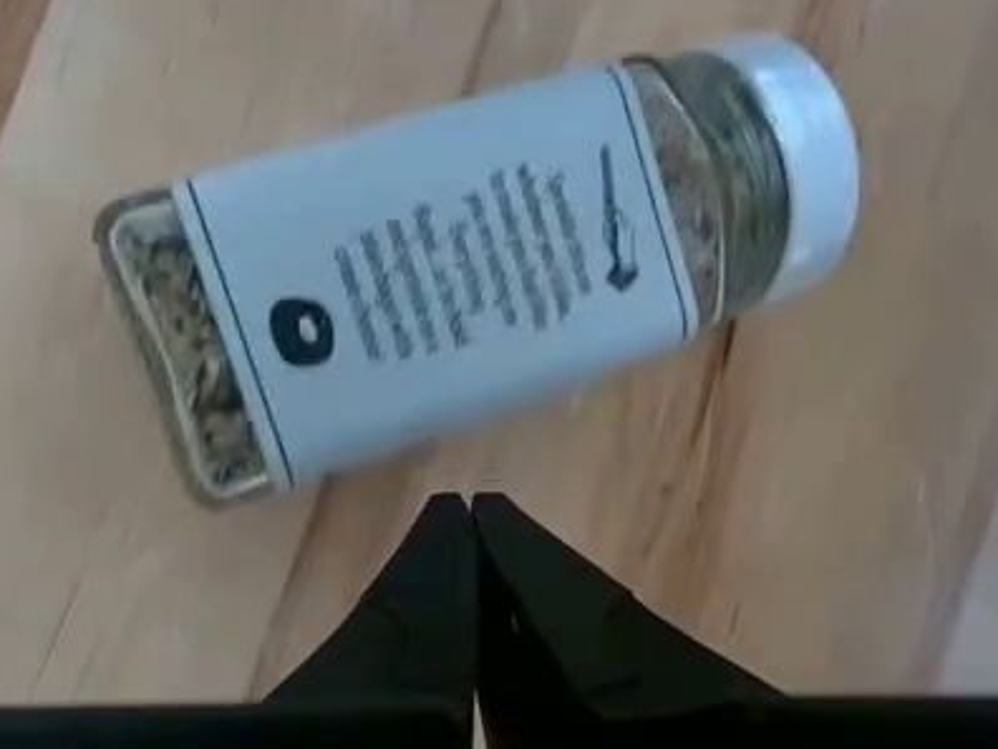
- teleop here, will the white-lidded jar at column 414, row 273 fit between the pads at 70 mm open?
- Yes
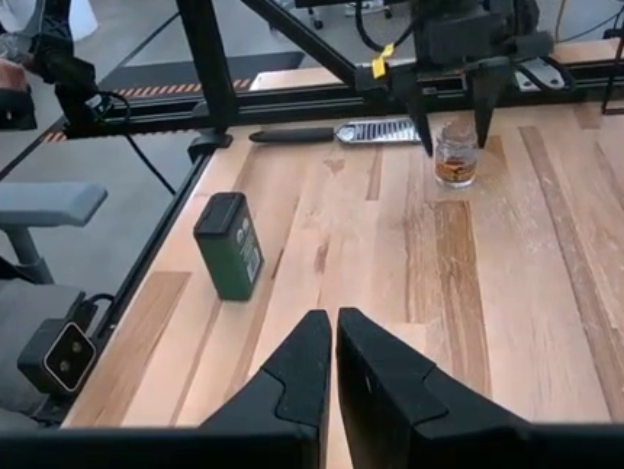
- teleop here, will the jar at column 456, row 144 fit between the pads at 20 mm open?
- No
